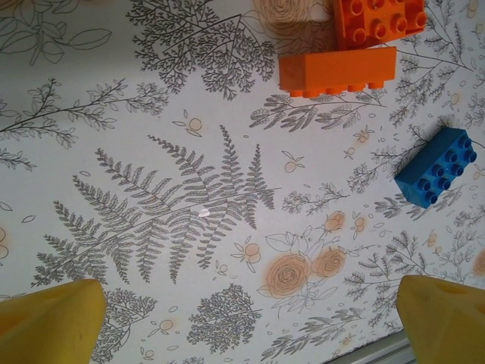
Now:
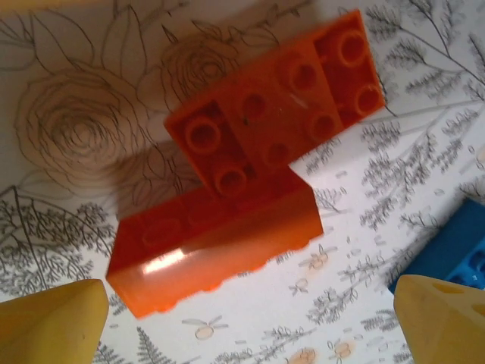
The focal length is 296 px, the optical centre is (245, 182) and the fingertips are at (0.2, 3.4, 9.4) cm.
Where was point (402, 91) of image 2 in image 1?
[422, 41]
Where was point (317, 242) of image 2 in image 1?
[366, 122]
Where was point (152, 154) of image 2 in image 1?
[307, 25]
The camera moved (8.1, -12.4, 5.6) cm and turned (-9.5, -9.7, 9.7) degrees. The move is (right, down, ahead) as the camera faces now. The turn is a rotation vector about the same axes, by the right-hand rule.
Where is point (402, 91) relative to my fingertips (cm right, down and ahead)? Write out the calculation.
In image 1: (422, 41)
Lens distortion: small
With the camera's turn undone = (422, 41) rotated by (9.5, 9.7, -9.7) degrees = (487, -91)
Parallax in y = -91 − 91 = -182 px
Pixels from centre = -91 − 182 = -273 px
Depth = (focal length × move down − pixels from centre × move ahead) ÷ parallax = (296 × (-12.4) − (-273) × 5.6) ÷ (-182) = (-3670.4 − (-1528.8)) ÷ (-182) = -2141.6 ÷ (-182) = 11.8 cm
Right of the camera ≈ 6.4 cm
Down from the camera ≈ -3.7 cm
From the fingertips = (right, down, depth) − fingertips = (6.4, -3.7, 11.8) − (0.2, 3.4, 9.4) = (6.2, -7.1, 2.4) cm
Between the fingers? no
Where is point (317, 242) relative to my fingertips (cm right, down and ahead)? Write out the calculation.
In image 1: (366, 122)
Lens distortion: small
With the camera's turn undone = (366, 122) rotated by (9.5, 9.7, -9.7) degrees = (420, 33)
Parallax in y = 33 − 242 = -209 px
Pixels from centre = 33 − 182 = -149 px
Depth = (focal length × move down − pixels from centre × move ahead) ÷ parallax = (296 × (-12.4) − (-149) × 5.6) ÷ (-209) = (-3670.4 − (-834.4)) ÷ (-209) = -2836 ÷ (-209) = 13.6 cm
Right of the camera = (x − centre x) × depth ÷ focal length = (317 − 245) × 13.6 ÷ 296 = 3.3 cm
Down from the camera = (y − centre y) × depth ÷ focal length = (242 − 182) × 13.6 ÷ 296 = 2.8 cm
From the fingertips = (right, down, depth) − fingertips = (3.3, 2.8, 13.6) − (0.2, 3.4, 9.4) = (3.1, -0.6, 4.2) cm
Between the fingers? no
